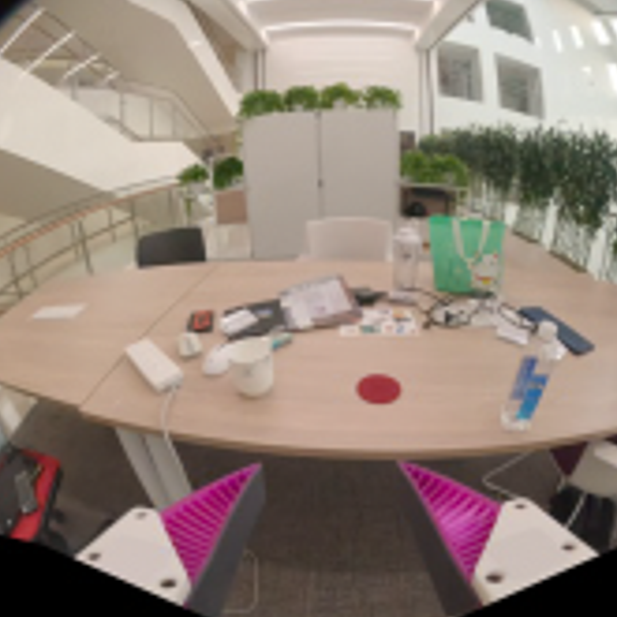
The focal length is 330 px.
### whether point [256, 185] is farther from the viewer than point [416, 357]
Yes

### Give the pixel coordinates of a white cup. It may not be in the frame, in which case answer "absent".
[252, 368]

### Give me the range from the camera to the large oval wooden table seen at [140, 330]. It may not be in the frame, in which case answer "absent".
Around 0.95 m.

